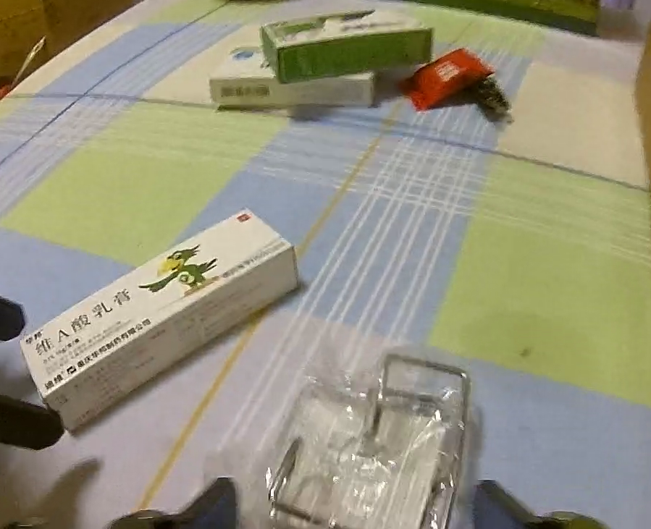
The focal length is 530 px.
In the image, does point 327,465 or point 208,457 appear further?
point 208,457

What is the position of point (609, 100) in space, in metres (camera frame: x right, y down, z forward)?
(0.235, -0.149, 0.403)

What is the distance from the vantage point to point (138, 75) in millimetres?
472

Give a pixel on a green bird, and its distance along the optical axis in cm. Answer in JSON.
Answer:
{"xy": [189, 271], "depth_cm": 23.4}

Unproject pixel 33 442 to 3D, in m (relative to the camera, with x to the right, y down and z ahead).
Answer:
(-0.106, 0.059, 0.167)

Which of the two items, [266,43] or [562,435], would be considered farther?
[266,43]

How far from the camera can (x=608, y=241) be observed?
277 mm

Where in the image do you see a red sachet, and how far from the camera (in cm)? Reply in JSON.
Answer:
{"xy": [446, 76], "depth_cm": 37.6}

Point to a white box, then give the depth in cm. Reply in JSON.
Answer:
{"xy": [295, 90], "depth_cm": 38.7}

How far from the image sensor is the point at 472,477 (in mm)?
184

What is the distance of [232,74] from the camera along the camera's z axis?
1.284 ft

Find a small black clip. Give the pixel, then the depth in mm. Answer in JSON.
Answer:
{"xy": [491, 95], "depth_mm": 365}

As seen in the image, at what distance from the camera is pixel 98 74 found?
1.606ft

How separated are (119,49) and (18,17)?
786 mm

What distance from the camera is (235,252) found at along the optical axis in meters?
0.241

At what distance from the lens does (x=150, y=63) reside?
49.1 centimetres

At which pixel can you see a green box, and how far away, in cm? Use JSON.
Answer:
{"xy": [346, 48], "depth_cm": 36.2}

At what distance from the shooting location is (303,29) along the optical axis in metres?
0.369

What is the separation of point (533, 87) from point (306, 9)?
0.279 meters

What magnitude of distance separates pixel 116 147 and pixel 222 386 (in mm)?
239

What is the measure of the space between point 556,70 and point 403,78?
0.490ft

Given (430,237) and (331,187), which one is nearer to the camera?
(430,237)
